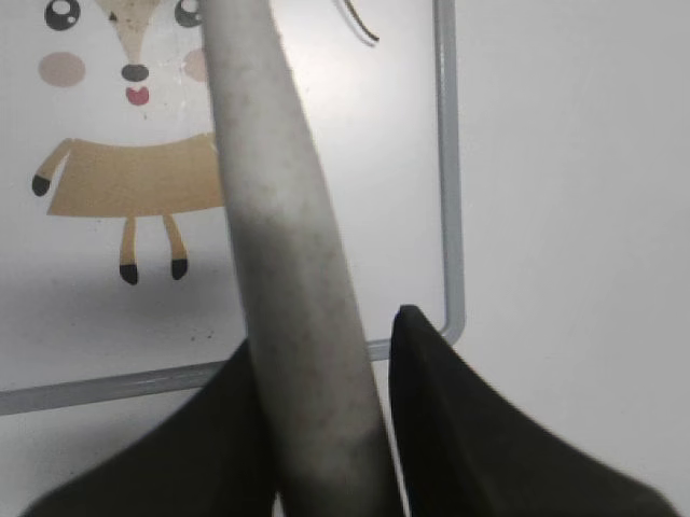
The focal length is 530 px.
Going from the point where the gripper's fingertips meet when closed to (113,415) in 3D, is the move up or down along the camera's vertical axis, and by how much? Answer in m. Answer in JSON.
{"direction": "down", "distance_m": 0.037}

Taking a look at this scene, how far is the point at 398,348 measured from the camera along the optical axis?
4.13 inches

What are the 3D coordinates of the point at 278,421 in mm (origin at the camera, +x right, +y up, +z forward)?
(-11, -30, 86)

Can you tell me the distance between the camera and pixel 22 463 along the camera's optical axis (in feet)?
0.61

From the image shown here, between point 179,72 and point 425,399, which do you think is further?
point 179,72

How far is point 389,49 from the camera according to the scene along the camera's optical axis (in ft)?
0.62

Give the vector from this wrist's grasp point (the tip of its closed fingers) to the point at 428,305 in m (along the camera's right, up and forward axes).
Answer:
(0.032, 0.000, 0.080)

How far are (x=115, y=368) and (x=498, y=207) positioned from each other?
0.495 feet

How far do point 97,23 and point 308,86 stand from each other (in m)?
0.07

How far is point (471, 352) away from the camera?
8.31 inches

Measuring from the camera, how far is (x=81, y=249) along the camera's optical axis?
176 mm

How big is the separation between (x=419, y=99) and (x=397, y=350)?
0.372 feet

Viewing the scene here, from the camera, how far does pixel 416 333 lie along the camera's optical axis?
102 millimetres

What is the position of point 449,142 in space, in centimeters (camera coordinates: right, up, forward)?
(3.8, 3.6, 19.6)

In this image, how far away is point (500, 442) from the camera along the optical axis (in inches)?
2.74

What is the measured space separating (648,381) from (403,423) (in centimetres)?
17.2

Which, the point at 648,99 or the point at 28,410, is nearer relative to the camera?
the point at 28,410

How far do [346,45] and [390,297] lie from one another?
92 mm

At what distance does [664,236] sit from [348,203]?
13.4cm

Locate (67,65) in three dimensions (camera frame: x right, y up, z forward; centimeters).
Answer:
(-8.9, 5.5, 17.0)

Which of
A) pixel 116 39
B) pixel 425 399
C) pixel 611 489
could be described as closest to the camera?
pixel 611 489

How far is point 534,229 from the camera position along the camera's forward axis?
0.687 feet

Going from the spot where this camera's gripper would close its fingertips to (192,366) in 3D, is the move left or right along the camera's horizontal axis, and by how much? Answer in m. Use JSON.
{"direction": "left", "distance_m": 0.053}

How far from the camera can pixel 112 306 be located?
0.18 m

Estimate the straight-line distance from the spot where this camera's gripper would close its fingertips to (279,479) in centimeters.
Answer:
3.7

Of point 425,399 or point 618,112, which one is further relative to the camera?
point 618,112

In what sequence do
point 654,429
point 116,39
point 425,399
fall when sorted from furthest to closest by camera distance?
1. point 654,429
2. point 116,39
3. point 425,399
